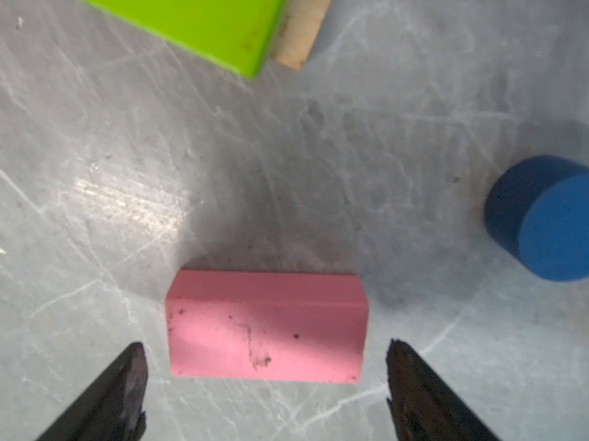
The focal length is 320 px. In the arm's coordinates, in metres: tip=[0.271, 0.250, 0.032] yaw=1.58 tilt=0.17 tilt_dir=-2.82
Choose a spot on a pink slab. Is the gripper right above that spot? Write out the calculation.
Pink slab: at (266, 326)
Spot straight below the gripper: (265, 349)
Gap right in the picture ≈ 0.000 m
Gap up in the picture ≈ 0.008 m
Picture right, in the arm's axes = (cos(yaw), sin(yaw)) = (cos(1.58), sin(1.58)) = (-0.009, 1.000)
Picture up, in the arm's axes = (-sin(yaw), cos(yaw)) = (-1.000, -0.009)
Move = gap right × picture right + gap up × picture up = 0.000 × (-0.009, 1.000) + 0.008 × (-1.000, -0.009) = (-0.008, 0.000) m
Goal = tip + move = (0.271, 0.250) + (-0.008, 0.000) = (0.263, 0.250) m
Distance to move = √((-0.008)² + 0.000²) = 0.008 m
Lined up (within 0.02 m)? 0.008 < 0.02, so yes
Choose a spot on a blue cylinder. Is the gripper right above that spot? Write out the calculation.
Blue cylinder: at (562, 219)
Spot straight below the gripper: (265, 349)
Gap right in the picture ≈ 0.077 m
Gap up in the picture ≈ 0.042 m
Picture right, in the arm's axes = (cos(yaw), sin(yaw)) = (cos(1.58), sin(1.58)) = (-0.009, 1.000)
Picture up, in the arm's axes = (-sin(yaw), cos(yaw)) = (-1.000, -0.009)
Move = gap right × picture right + gap up × picture up = 0.077 × (-0.009, 1.000) + 0.042 × (-1.000, -0.009) = (-0.043, 0.077) m
Goal = tip + move = (0.271, 0.250) + (-0.043, 0.077) = (0.228, 0.327) m
Distance to move = √((-0.043)² + 0.077²) = 0.088 m
Lined up (within 0.02 m)? 0.088 ≥ 0.02, so no
